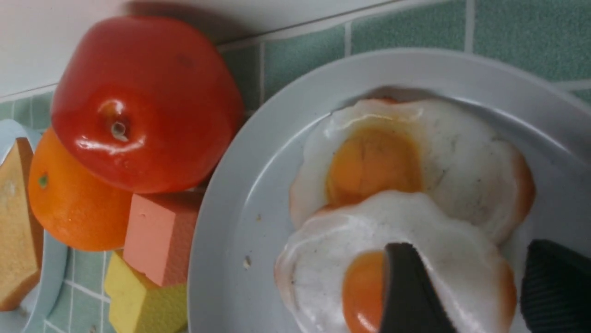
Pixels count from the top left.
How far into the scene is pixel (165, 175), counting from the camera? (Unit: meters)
Roughly 0.173 m.
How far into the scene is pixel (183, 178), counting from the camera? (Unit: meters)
Roughly 0.180 m.
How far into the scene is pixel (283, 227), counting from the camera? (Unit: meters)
Roughly 0.184 m.
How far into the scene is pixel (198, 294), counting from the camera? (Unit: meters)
Roughly 0.204 m.
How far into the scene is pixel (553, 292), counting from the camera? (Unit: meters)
Roughly 0.094 m.
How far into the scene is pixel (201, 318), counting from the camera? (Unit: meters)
Roughly 0.202 m.
